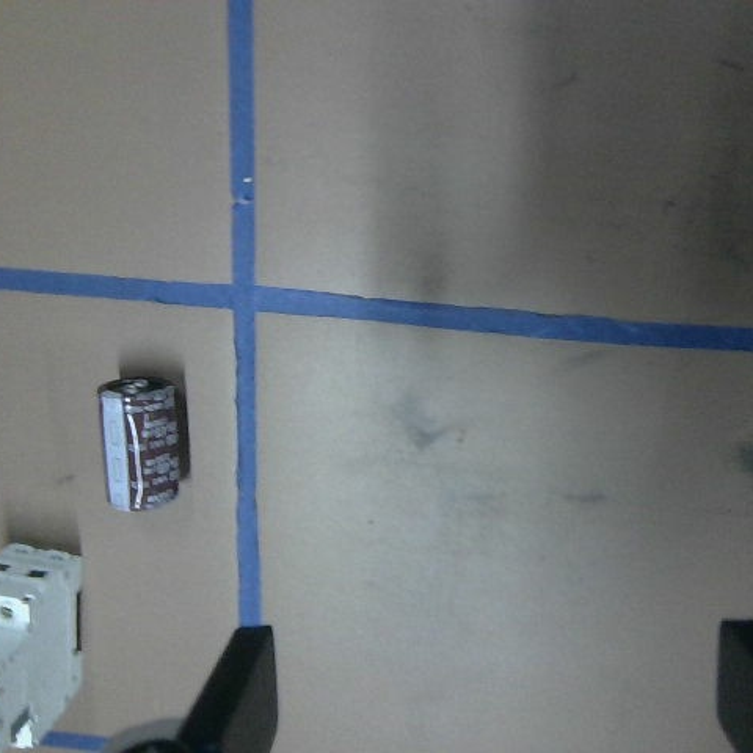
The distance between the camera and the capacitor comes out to 29.4 cm.
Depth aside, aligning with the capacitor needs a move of 13.2 cm to the left and 3.0 cm up.
